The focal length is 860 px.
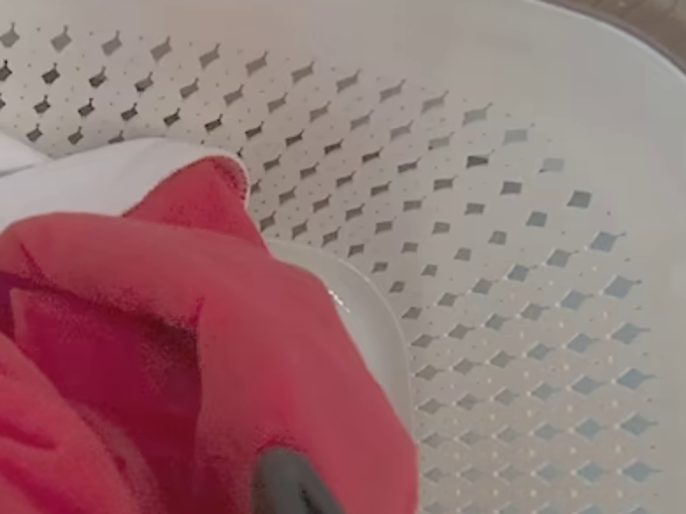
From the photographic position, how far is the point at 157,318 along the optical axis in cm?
13.0

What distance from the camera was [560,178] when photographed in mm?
228

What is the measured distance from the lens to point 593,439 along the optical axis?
0.23 metres

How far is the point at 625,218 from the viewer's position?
0.729ft

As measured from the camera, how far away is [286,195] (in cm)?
26.1

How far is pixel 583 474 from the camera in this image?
0.753 feet

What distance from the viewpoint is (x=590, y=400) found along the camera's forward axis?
0.752ft

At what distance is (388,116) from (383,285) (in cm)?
6.4

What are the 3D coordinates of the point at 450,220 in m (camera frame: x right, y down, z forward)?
(0.027, -0.009, 0.252)

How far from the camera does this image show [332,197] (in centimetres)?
25.9

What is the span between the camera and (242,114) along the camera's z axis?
0.23 metres

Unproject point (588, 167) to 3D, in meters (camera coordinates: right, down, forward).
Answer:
(0.054, -0.020, 0.222)

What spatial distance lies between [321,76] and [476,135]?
0.134 ft

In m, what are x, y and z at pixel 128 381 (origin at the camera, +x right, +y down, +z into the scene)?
(-0.032, 0.019, 0.128)
